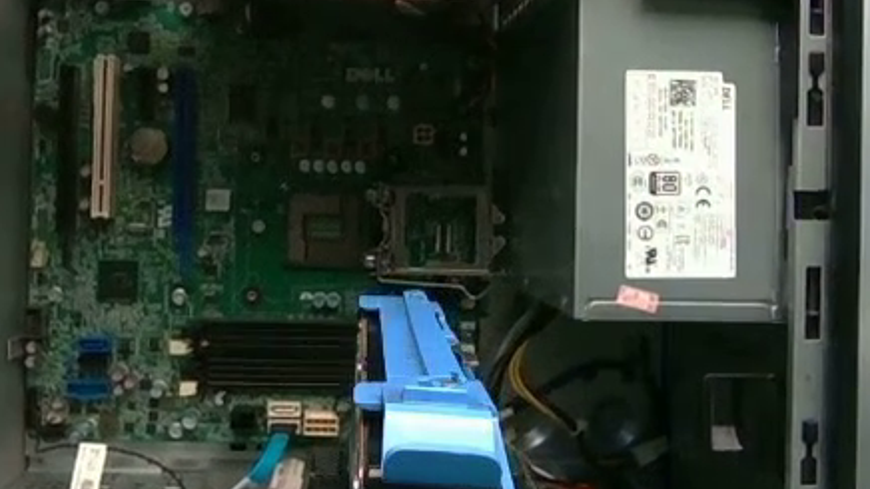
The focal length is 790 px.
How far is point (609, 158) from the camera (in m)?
0.29
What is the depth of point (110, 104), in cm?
41.4
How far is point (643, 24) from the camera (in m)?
0.30
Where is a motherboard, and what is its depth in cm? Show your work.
Position in the image: (262, 162)
Edge pixels: (33, 213), (499, 228)
Apparent span = sqrt((499 - 33)^2 + (228 - 213)^2) = 466 px
Actual span ≈ 24.9 cm
Distance from the camera = focal length * actual span / apparent span = 790 * 24.9 / 466 = 42.2 cm
